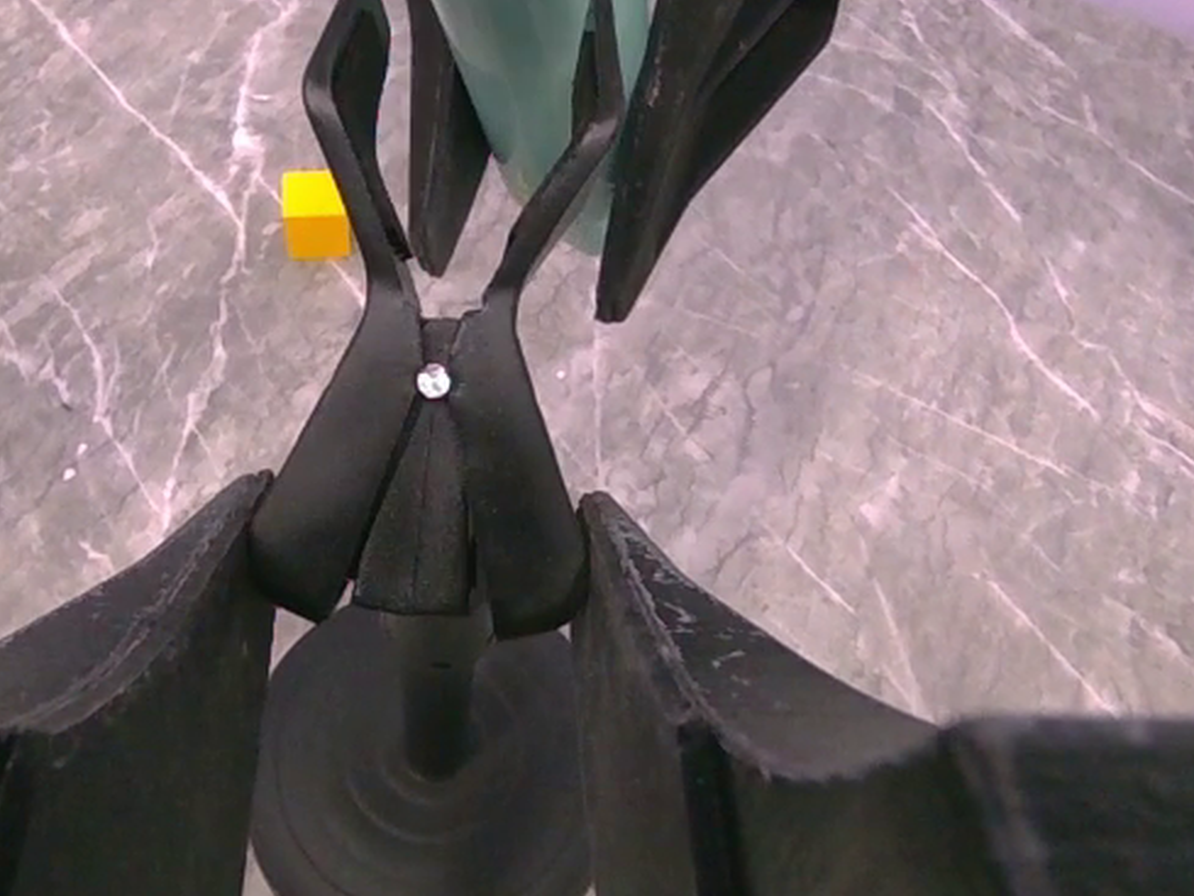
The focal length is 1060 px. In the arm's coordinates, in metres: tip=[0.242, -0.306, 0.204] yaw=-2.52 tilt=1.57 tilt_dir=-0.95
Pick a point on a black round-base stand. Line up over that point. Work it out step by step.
Black round-base stand: at (416, 831)
Where the gripper would land: (432, 508)
Gap right in the image ≈ -0.003 m
Gap up in the image ≈ 0.006 m (measured in the arm's xy plane; from this camera angle, the point appears below the landing spot)
Image right, in the arm's axes = (cos(yaw), sin(yaw)) = (cos(-2.52), sin(-2.52)) = (-0.813, -0.582)
Image up, in the arm's axes = (-sin(yaw), cos(yaw)) = (0.582, -0.813)
Move = gap right * image right + gap up * image up = -0.003 * (-0.813, -0.582) + 0.006 * (0.582, -0.813) = (0.006, -0.003) m
New position = tip + move = (0.242, -0.306) + (0.006, -0.003) = (0.248, -0.309) m
Distance to move = sqrt(0.006^2 + (-0.003)^2) = 0.007 m
Lined up to begin with (within 0.02 m)? 0.007 < 0.02, so yes
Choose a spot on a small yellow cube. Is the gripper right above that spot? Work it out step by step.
Small yellow cube: at (308, 201)
Where the gripper would land: (432, 508)
Gap right in the image ≈ -0.056 m
Gap up in the image ≈ 0.234 m
Image right, in the arm's axes = (cos(yaw), sin(yaw)) = (cos(-2.52), sin(-2.52)) = (-0.813, -0.582)
Image up, in the arm's axes = (-sin(yaw), cos(yaw)) = (0.582, -0.813)
Move = gap right * image right + gap up * image up = -0.056 * (-0.813, -0.582) + 0.234 * (0.582, -0.813) = (0.182, -0.158) m
New position = tip + move = (0.242, -0.306) + (0.182, -0.158) = (0.424, -0.464) m
Distance to move = sqrt(0.182^2 + (-0.158)^2) = 0.241 m
Lined up (within 0.02 m)? 0.241 >= 0.02, so no
